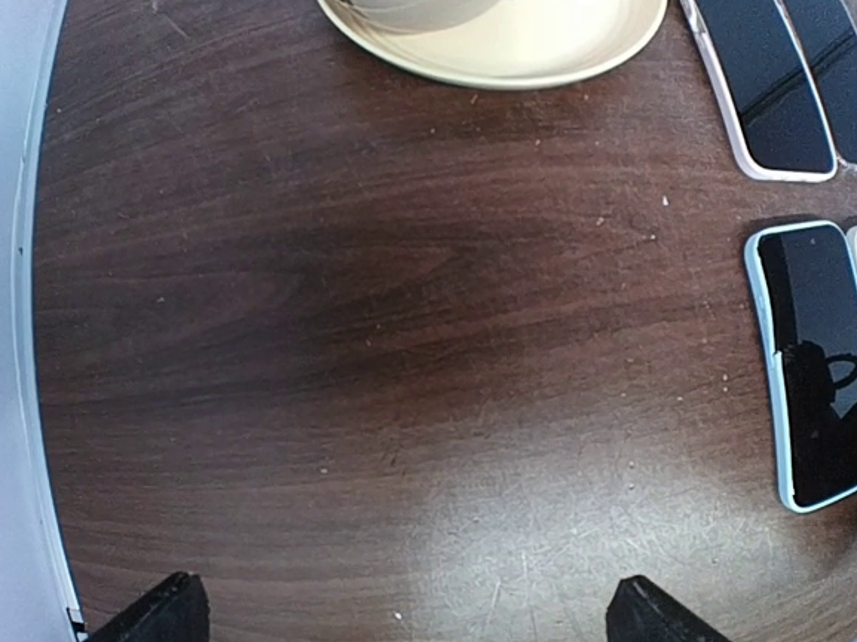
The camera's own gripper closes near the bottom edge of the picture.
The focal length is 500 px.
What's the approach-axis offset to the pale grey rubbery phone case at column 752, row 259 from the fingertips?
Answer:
Around 0.148 m forward.
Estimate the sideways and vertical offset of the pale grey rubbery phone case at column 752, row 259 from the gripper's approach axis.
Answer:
The in-plane displacement from the gripper axis to the pale grey rubbery phone case at column 752, row 259 amounts to 0.173 m to the right and 0.044 m up.
